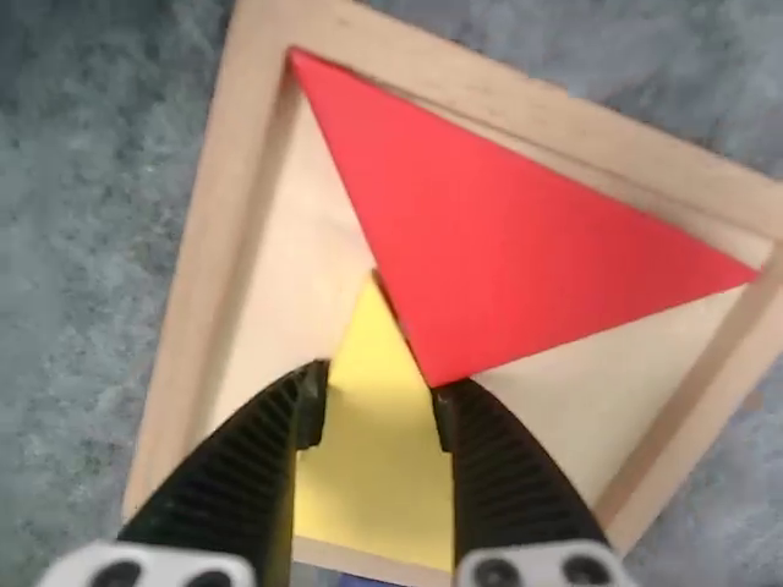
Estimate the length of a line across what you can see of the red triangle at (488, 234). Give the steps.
Real size ~ 4.7 cm
Endpoints: (423, 372), (525, 159)
Size in the image = sqrt((525 - 423)**2 + (372 - 159)**2) = 236 px
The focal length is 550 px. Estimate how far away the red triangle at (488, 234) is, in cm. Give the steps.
Distance from the camera = focal length * real size / size in the image = 550 * 4.7 / 236 = 11.0 cm
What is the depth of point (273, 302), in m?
0.116
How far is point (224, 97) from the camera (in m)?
0.095
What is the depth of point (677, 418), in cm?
12.7
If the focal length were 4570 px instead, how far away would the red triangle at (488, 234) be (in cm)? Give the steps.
Distance from the camera = focal length * real size / size in the image = 4570 * 4.7 / 236 = 91.0 cm
